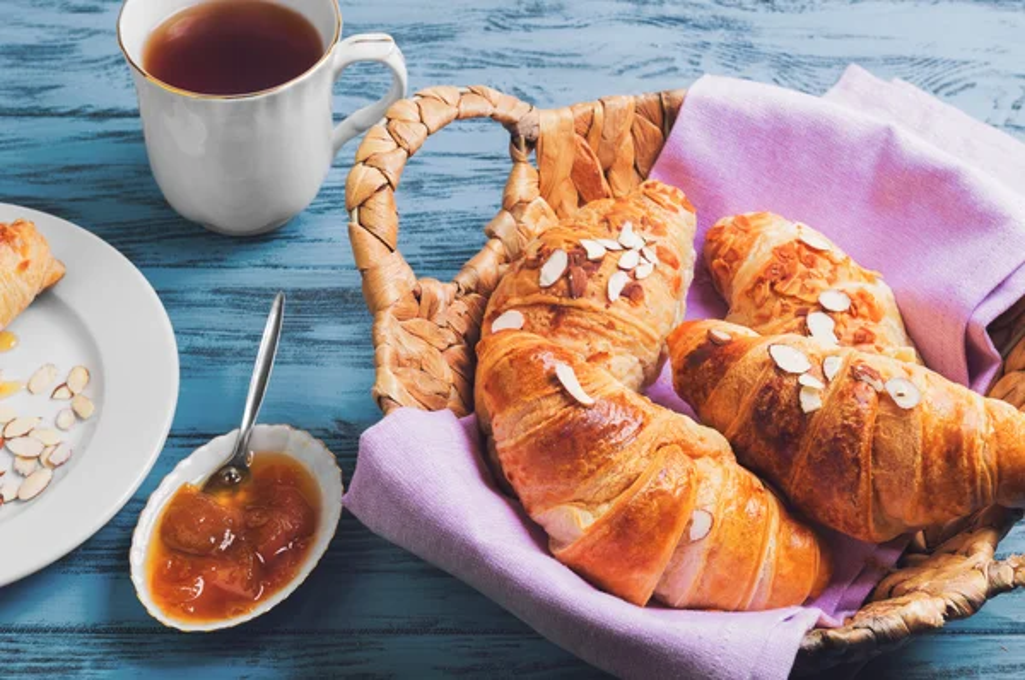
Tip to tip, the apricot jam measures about 6.8 centimetres.
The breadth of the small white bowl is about 8.4 centimetres.
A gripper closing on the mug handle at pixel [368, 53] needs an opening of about 2.8 centimetres.
